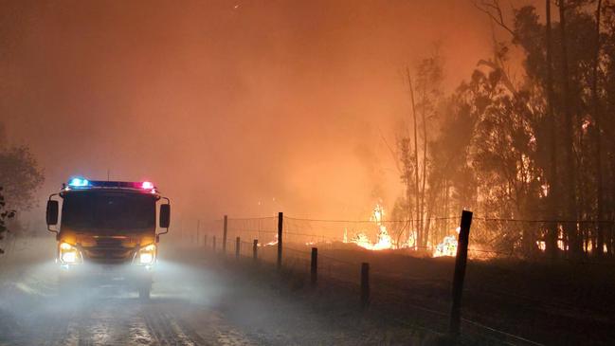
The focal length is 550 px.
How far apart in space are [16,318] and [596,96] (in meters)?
26.6

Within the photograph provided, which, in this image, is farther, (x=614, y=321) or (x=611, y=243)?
(x=611, y=243)

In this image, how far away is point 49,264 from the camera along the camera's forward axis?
27688 millimetres

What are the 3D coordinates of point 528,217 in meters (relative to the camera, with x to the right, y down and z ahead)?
(13.07, 2.64, 32.50)

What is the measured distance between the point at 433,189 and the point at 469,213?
4981cm

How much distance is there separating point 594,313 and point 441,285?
633 centimetres

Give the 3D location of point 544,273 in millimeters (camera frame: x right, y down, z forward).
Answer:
(8988, 3811, 20828)

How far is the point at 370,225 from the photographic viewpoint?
6681 cm

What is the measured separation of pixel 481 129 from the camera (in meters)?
42.3

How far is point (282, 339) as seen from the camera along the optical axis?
1046cm

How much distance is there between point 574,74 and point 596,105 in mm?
3858

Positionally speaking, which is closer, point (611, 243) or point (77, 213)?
point (77, 213)

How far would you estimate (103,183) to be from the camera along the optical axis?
1514cm

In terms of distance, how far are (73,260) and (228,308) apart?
415 cm

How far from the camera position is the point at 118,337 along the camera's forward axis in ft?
32.9

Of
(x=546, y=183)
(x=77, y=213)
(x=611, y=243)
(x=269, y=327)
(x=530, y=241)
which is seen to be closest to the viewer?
(x=269, y=327)

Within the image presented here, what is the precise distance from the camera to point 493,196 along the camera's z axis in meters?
45.6

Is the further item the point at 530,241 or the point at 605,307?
the point at 530,241

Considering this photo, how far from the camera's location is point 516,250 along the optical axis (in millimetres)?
26172

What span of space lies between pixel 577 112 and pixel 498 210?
43.3ft

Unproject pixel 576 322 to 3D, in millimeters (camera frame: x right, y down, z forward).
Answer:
(6668, 3710, 13602)

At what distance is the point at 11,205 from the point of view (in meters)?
38.5

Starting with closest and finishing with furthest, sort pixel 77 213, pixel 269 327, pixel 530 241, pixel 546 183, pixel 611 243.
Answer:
pixel 269 327 → pixel 77 213 → pixel 611 243 → pixel 530 241 → pixel 546 183
